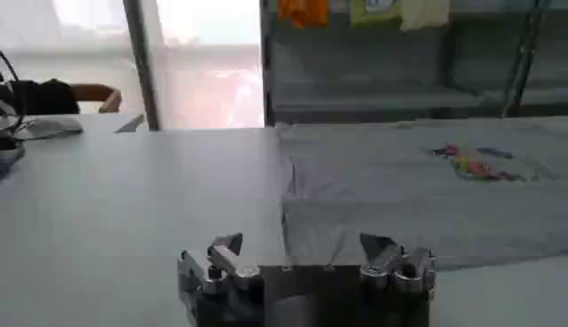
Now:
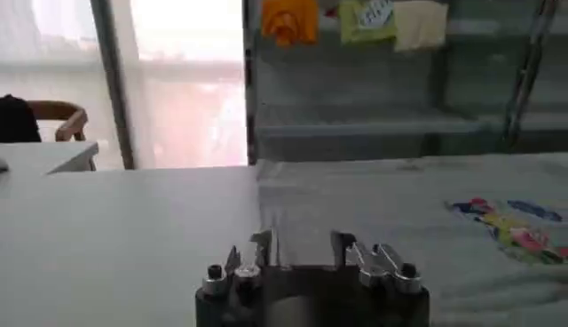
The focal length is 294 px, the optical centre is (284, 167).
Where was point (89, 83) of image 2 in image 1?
[117, 68]
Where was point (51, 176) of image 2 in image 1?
[116, 135]
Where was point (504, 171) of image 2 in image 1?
[482, 129]
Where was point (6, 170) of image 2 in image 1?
[80, 131]
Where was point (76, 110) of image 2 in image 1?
[112, 92]
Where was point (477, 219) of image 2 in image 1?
[445, 156]
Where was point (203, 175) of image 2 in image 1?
[234, 132]
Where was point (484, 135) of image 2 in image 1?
[486, 109]
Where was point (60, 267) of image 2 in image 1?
[146, 182]
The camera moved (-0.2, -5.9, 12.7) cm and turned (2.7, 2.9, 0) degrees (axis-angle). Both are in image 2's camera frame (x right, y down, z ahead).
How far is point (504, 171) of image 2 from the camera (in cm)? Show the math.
Same point in image 1: (482, 129)
Lens distortion: small
Without the rotation = (482, 129) rotated by (-2.7, -2.9, 0) degrees = (460, 144)
Shift in x = 460 - 504 = -44 px
Pixels from centre = 460 - 284 = 176 px
Depth = (focal length × move right - pixels from centre × move ahead) / shift = (294 × (-0.2) - 176 × 12.7) / (-44) = (-58.8 - 2235.2) / (-44) = -2294 / (-44) = 52.1 cm
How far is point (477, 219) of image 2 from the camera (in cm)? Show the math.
Same point in image 1: (445, 156)
Lens distortion: small
Without the rotation = (445, 156) rotated by (-2.7, -2.9, 0) degrees = (426, 170)
Shift in x = 426 - 477 = -51 px
Pixels from centre = 426 - 284 = 142 px
Depth = (focal length × move right - pixels from centre × move ahead) / shift = (294 × (-0.2) - 142 × 12.7) / (-51) = (-58.8 - 1803.4) / (-51) = -1862.2 / (-51) = 36.5 cm
